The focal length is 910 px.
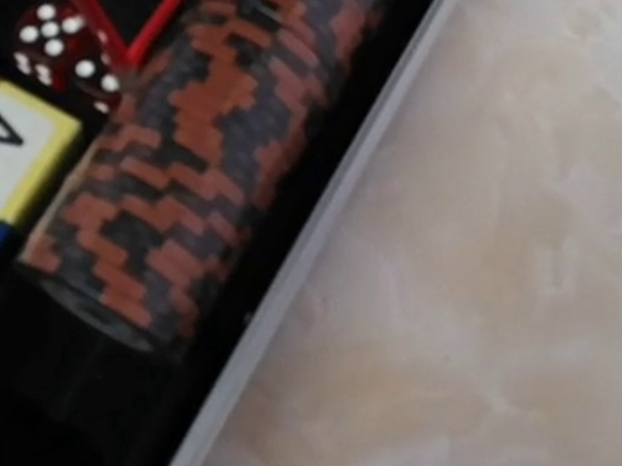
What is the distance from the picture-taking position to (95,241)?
0.168m

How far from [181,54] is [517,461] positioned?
0.395 feet

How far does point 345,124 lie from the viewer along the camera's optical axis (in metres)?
0.199

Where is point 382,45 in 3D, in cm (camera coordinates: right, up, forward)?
(1.6, 4.3, 20.6)

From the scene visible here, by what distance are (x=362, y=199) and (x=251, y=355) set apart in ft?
0.213

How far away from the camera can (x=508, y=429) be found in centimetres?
21.2

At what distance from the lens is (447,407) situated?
21.2 cm

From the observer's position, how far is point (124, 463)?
0.174m

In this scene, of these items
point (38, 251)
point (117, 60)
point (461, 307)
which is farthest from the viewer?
point (461, 307)

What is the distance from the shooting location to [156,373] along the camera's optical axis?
183mm

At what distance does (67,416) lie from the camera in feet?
0.583

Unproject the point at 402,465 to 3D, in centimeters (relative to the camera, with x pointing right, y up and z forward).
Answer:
(2.1, -5.4, 20.6)

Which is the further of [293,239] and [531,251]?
[531,251]

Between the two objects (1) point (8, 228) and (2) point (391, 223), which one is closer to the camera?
(1) point (8, 228)

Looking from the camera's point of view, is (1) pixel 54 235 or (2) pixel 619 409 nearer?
(1) pixel 54 235

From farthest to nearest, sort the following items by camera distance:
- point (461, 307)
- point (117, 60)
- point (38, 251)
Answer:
point (461, 307)
point (117, 60)
point (38, 251)

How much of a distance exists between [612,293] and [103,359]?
0.128 m

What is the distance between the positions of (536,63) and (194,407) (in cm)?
13.9

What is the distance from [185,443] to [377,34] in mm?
101

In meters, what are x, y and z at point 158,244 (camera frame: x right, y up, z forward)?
(-0.029, -0.002, 0.171)

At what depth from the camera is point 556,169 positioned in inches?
9.35

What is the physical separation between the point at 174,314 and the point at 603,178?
0.128 meters

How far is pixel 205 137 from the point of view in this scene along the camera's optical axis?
17.9cm
